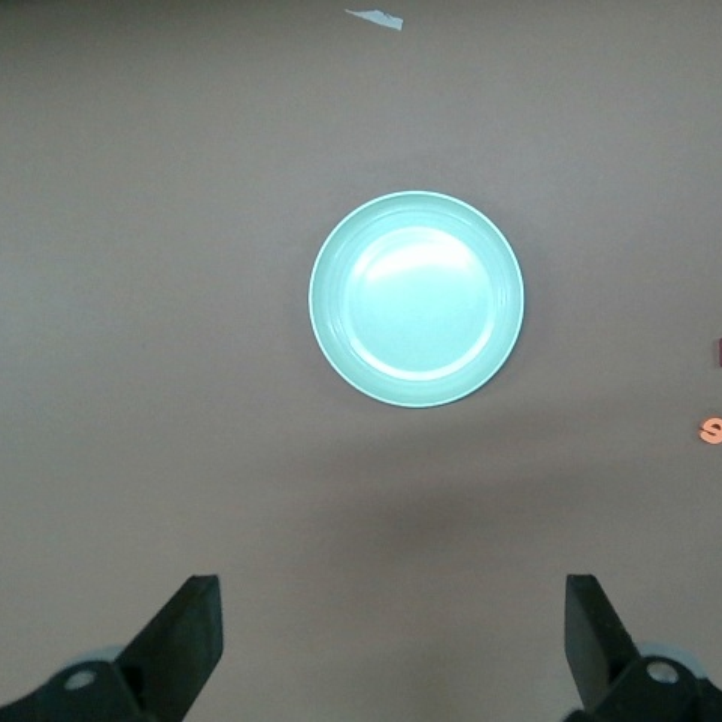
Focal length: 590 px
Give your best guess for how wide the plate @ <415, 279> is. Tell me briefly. The estimated width of the plate @ <415, 279> is 19.7 cm.
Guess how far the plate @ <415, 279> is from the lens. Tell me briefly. Measured from the camera, the plate @ <415, 279> is 55.2 cm away.
